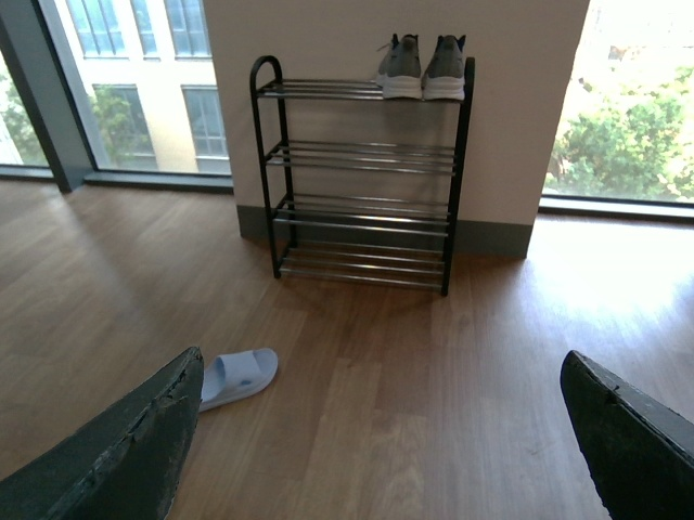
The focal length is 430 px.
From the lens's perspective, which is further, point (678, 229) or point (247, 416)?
point (678, 229)

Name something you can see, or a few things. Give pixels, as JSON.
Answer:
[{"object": "shoe rack", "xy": [364, 157]}]

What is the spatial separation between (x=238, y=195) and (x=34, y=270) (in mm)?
614

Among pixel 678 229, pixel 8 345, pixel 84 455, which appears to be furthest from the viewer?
pixel 678 229

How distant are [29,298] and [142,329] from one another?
1.185ft

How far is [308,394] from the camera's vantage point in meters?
0.861

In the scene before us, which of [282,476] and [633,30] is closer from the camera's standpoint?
[282,476]

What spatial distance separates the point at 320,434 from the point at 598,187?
1.272 meters

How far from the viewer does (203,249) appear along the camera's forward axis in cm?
132.9

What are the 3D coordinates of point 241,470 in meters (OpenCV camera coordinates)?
(-0.181, 0.353, 0.735)

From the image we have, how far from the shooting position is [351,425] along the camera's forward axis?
0.806 metres

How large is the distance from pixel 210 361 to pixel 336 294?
1.194 ft

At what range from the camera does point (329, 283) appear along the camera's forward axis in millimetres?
1183

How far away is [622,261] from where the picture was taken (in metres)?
1.292

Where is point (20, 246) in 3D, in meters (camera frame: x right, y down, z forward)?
(-1.018, -0.057, 1.331)

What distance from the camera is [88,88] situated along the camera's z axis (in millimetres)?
1703

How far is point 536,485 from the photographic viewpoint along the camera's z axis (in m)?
0.704

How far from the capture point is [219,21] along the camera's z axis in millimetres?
1041
